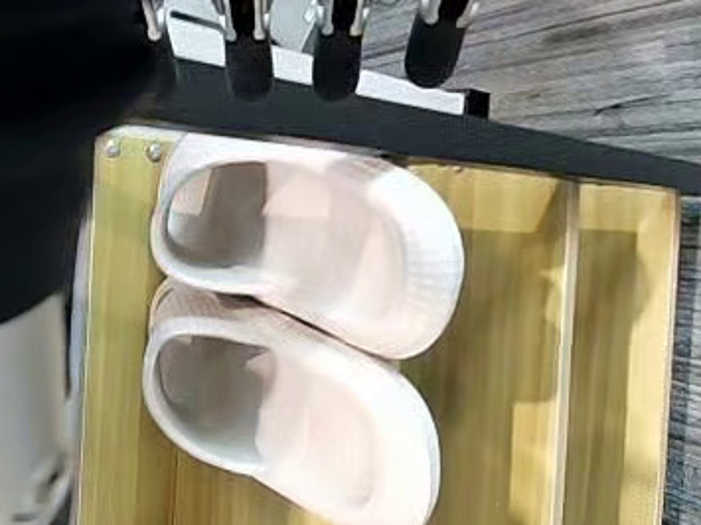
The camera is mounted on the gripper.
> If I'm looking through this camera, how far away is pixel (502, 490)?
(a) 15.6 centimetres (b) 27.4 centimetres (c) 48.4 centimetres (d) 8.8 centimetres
(c)
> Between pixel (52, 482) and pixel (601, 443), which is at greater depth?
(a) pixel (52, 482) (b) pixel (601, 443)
(b)
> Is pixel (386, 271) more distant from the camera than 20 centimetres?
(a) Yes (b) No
(a)
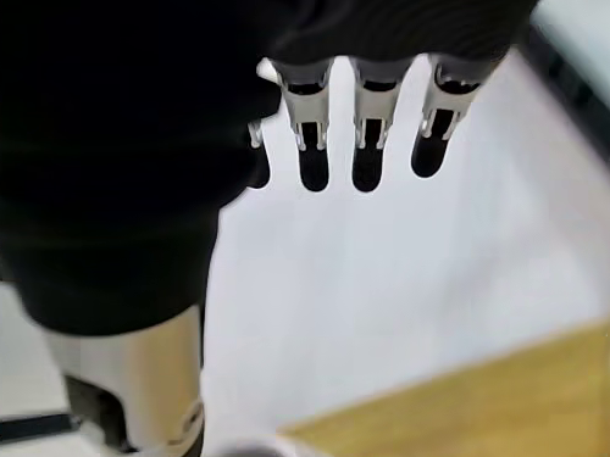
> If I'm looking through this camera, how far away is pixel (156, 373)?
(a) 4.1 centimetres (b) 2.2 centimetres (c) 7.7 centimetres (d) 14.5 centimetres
(c)
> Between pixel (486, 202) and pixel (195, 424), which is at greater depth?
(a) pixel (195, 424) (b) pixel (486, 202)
(b)
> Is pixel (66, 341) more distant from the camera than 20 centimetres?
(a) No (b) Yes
(a)
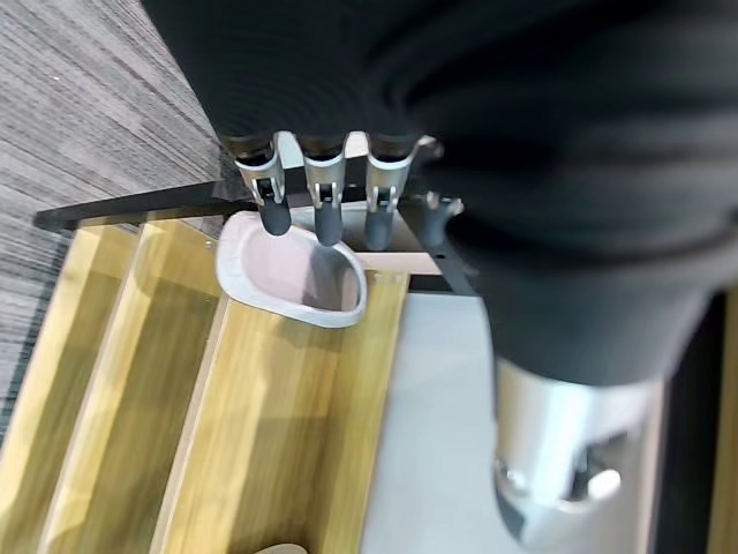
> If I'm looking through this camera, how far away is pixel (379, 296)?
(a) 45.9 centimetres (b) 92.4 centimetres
(a)
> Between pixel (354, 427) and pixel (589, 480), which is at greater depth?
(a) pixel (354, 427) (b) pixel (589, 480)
(a)
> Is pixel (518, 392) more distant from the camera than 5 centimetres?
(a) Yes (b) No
(a)
